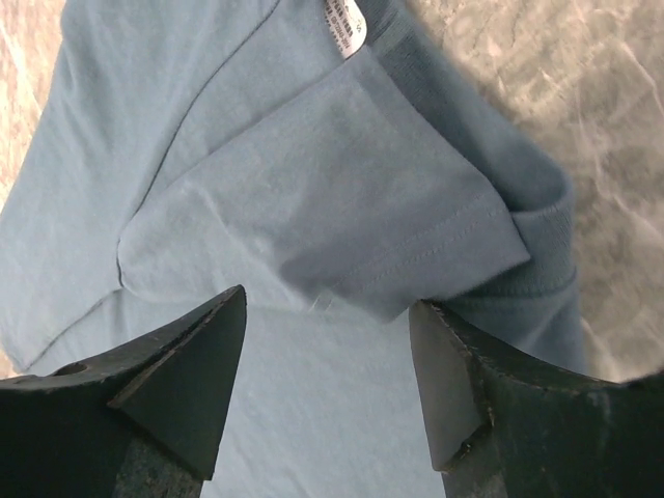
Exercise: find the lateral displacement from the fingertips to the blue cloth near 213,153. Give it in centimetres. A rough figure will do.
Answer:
5 cm to the left, roughly.
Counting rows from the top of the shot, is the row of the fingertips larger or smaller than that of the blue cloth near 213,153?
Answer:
The row number is larger for the fingertips.
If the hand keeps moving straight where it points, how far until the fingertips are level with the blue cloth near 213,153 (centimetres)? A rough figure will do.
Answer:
Estimated 7 cm.
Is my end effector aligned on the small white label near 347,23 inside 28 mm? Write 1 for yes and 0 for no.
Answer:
0
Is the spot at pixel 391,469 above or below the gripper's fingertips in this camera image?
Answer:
The spot at pixel 391,469 appears below the gripper's fingertips in the camera image.
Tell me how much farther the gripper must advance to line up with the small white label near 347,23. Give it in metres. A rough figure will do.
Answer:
0.07 m from the fingertips.
